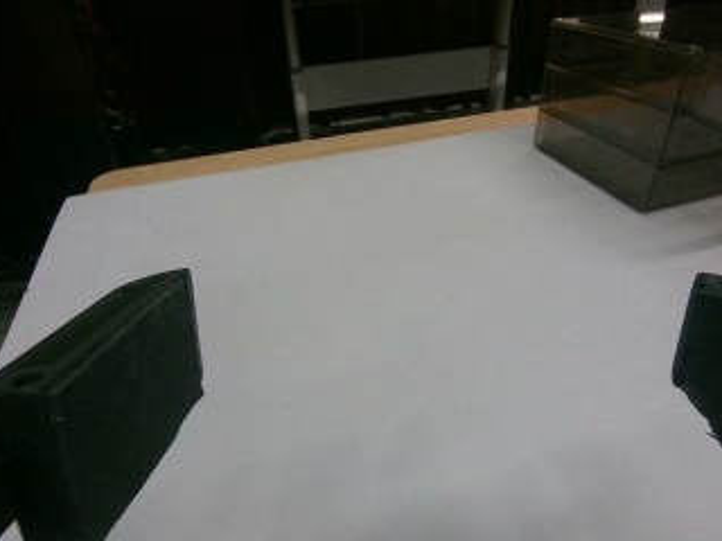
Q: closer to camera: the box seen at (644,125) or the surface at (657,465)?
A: the surface at (657,465)
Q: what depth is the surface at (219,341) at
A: 25.7 centimeters
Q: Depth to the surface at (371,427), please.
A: 20.6 centimeters
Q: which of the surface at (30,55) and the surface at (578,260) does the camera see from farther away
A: the surface at (30,55)
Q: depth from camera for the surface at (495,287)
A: 27.5 centimeters
